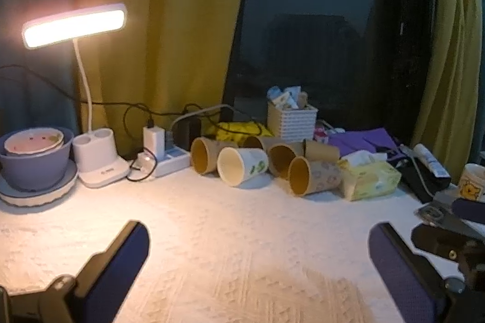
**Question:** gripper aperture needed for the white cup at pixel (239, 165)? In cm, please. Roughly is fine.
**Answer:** 6

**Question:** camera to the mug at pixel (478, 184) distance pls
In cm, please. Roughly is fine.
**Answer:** 45

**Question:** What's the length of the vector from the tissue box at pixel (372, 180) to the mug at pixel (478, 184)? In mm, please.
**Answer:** 251

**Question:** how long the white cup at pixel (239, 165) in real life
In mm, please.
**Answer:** 101

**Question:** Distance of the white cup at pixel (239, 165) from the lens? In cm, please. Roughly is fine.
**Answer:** 52

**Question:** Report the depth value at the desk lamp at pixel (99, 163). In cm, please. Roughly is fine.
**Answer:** 49

